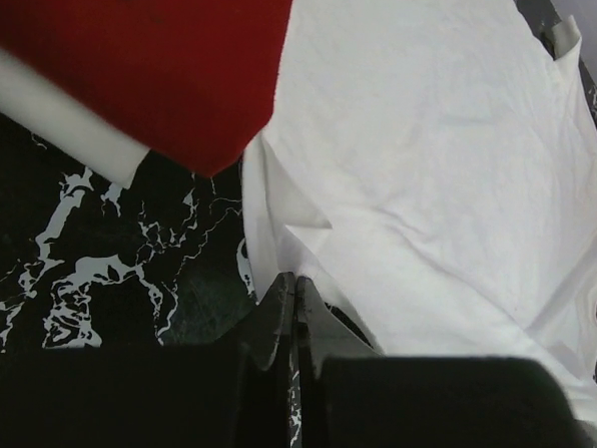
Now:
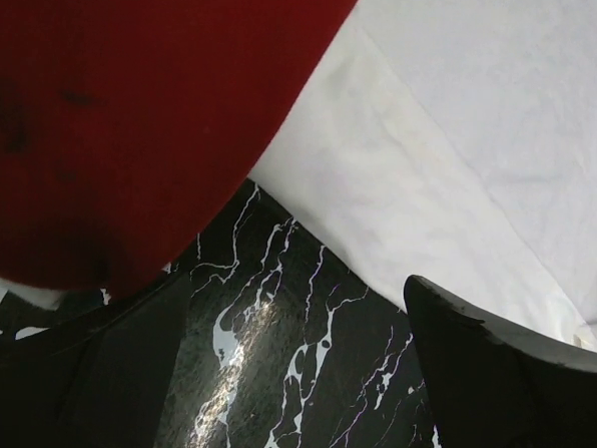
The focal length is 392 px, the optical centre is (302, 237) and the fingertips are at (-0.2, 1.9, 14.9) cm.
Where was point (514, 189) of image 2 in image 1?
[462, 131]
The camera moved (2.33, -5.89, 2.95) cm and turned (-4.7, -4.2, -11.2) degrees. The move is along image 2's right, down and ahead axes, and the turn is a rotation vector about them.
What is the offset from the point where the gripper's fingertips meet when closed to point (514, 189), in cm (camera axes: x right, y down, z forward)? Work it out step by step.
Match in image 1: (462, 131)
Lens distortion: small
Without the rotation = (462, 131) rotated by (4.7, 4.2, 11.2) degrees = (523, 130)
Parallax in y = 130 - 189 = -59 px
Pixels from centre = 130 - 237 = -107 px
Depth = (focal length × move down - pixels from centre × move ahead) / parallax = (392 × (-5.89) - (-107) × 2.95) / (-59) = (-2308.88 - (-315.65)) / (-59) = -1993.23 / (-59) = 33.8 cm
Right of the camera ≈ 18.6 cm
Down from the camera ≈ -4.1 cm
From the fingertips = (right, down, depth) - fingertips = (18.6, -4.1, 33.8) - (-0.2, 1.9, 14.9) = (18.8, -6.0, 18.9) cm
Between the fingers? no
